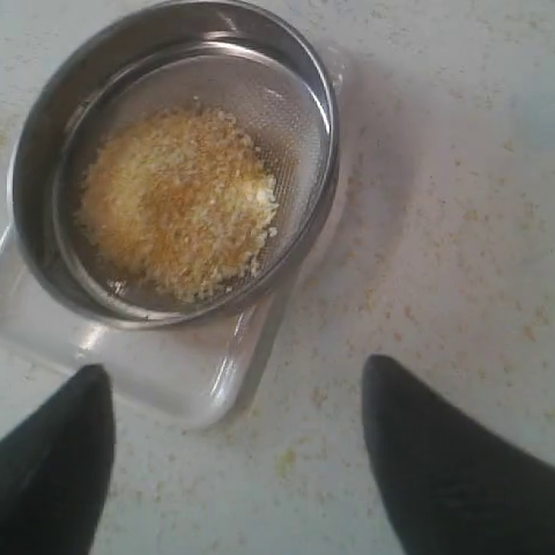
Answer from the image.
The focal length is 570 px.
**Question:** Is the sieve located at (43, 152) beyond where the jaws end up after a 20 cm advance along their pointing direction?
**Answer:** yes

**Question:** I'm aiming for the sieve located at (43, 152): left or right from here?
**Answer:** For the sieve located at (43, 152), it's left.

